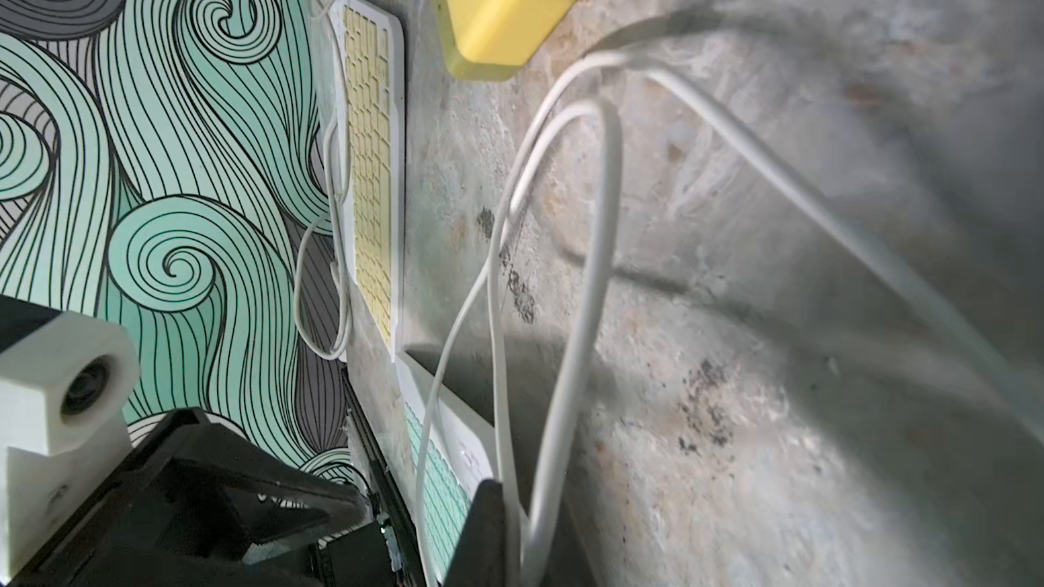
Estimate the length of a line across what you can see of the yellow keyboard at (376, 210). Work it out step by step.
True size ≈ 23.2 cm
Edges: (364, 15), (384, 340)
Size in the image = √((384 - 364)² + (340 - 15)²) = 326 px
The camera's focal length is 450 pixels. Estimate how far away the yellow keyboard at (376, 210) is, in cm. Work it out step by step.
Distance = focal length × true size / size in the image = 450 × 23.2 / 326 = 32.0 cm
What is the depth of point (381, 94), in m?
0.285
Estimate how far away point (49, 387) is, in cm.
13.7
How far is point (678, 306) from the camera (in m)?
0.112
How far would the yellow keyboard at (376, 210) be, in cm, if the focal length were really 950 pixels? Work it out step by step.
Distance = focal length × true size / size in the image = 950 × 23.2 / 326 = 67.6 cm
